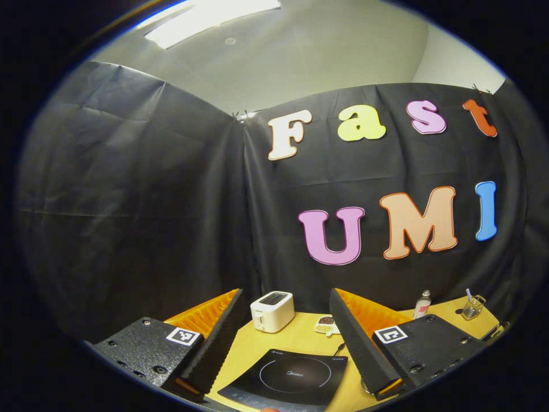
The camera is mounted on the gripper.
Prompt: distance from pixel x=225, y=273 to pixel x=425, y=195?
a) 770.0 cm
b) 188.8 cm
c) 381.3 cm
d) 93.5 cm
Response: d

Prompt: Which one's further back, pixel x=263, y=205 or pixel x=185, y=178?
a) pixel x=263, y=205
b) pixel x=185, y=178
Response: a

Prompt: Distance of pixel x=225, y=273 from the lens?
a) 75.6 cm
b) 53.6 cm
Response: a

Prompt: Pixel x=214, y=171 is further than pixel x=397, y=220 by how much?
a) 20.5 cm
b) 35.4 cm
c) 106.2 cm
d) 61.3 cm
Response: a

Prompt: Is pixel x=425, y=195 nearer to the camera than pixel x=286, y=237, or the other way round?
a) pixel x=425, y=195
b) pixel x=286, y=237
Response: a

